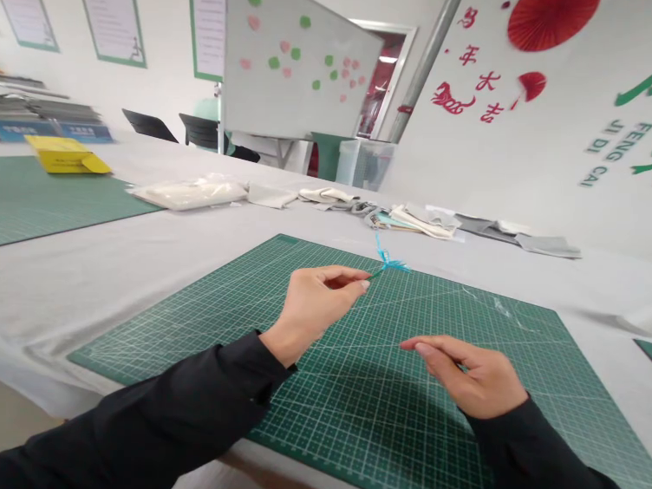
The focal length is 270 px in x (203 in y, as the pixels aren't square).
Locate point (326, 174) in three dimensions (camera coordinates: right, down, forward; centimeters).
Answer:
(0.3, -72.7, 225.0)

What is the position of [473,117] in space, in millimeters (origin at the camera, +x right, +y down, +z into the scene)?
(1228, -1382, 2428)

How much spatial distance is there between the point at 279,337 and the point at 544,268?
0.84 meters

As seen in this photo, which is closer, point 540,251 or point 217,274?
point 217,274

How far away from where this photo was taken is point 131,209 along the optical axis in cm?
63.7

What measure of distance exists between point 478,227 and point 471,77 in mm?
2059

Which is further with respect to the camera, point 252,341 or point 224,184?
point 224,184

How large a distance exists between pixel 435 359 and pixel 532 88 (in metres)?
2.83

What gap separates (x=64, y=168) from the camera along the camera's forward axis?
0.78 meters

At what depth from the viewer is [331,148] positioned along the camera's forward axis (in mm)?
2267

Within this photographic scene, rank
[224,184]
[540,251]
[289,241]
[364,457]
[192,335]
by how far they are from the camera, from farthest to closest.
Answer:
[540,251]
[224,184]
[289,241]
[192,335]
[364,457]

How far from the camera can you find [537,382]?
1.077 ft

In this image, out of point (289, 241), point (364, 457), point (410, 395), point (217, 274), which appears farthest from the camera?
point (289, 241)

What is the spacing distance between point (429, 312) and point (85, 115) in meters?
1.66

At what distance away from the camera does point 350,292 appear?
247 mm

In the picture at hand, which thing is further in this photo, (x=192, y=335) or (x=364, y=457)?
(x=192, y=335)

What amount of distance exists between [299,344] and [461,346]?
145 millimetres

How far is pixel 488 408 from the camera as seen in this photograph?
192 mm

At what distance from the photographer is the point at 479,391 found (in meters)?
0.20

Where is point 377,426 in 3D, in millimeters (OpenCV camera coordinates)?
(50, 232, 234)

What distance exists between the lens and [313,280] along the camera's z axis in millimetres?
256

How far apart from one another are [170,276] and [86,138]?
4.254 feet

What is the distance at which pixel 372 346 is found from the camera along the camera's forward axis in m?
0.34
